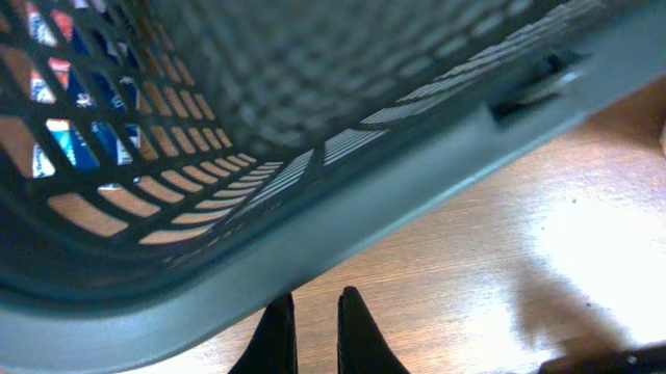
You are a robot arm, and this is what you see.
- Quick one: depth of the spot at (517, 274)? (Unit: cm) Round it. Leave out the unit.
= 36
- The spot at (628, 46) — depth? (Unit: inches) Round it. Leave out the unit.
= 3
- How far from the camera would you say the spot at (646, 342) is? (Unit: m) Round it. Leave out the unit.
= 0.36
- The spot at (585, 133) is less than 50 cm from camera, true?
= yes
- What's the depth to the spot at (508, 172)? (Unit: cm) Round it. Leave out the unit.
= 35
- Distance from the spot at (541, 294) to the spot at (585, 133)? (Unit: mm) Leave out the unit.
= 176
